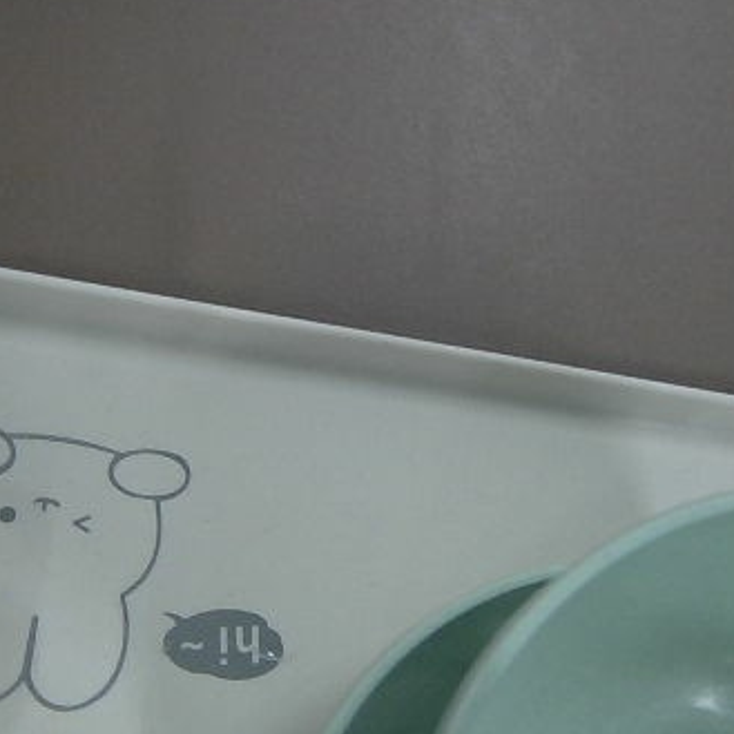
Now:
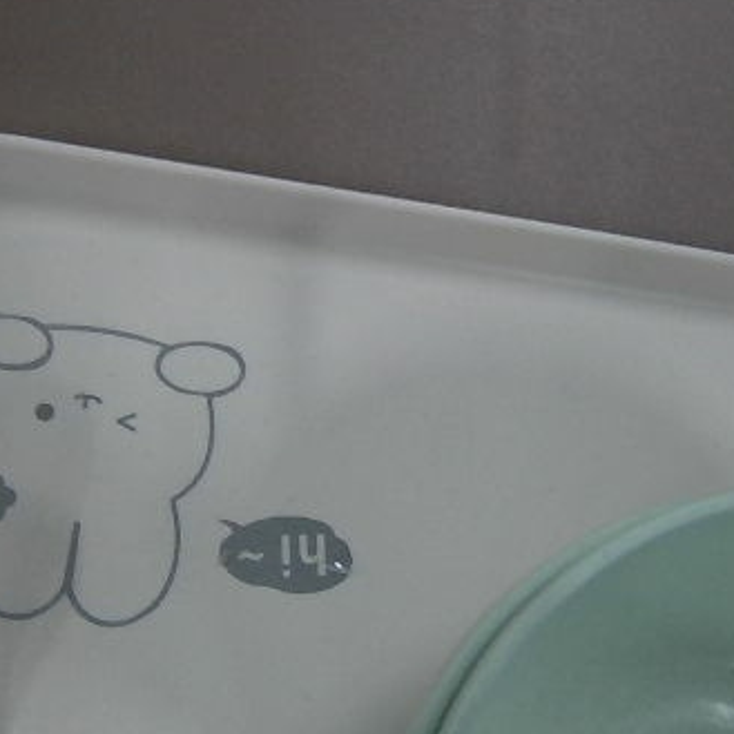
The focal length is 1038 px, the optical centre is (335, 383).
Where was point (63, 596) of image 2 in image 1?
[22, 683]
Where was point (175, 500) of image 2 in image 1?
[124, 595]
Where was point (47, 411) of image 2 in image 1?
[10, 514]
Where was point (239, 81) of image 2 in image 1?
[189, 206]
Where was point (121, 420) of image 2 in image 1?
[77, 522]
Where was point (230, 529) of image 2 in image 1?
[174, 621]
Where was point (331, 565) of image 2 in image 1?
[264, 654]
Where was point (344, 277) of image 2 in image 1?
[281, 389]
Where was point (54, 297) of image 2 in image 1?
[17, 409]
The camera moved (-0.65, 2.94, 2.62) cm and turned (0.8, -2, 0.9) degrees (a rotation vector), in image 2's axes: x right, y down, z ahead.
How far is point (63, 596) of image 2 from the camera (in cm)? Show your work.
In image 1: (22, 683)
Lens distortion: small
Without the rotation = (22, 683) rotated by (-0.8, 2, -0.9) degrees = (65, 700)
Disparity in y = 700 - 596 = 104 px
Pixels from centre = 700 - 383 = 317 px
Depth = (focal length * move down - pixels from centre * move ahead) / disparity = (1038 * 2.94 - 317 * 2.62) / 104 = (3051.72 - 830.54) / 104 = 2221.18 / 104 = 21.4 cm
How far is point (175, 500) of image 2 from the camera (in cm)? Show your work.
In image 1: (124, 595)
Lens distortion: small
Without the rotation = (124, 595) rotated by (-0.8, 2, -0.9) degrees = (164, 612)
Disparity in y = 612 - 500 = 112 px
Pixels from centre = 612 - 383 = 229 px
Depth = (focal length * move down - pixels from centre * move ahead) / disparity = (1038 * 2.94 - 229 * 2.62) / 112 = (3051.72 - 599.98) / 112 = 2451.74 / 112 = 21.9 cm
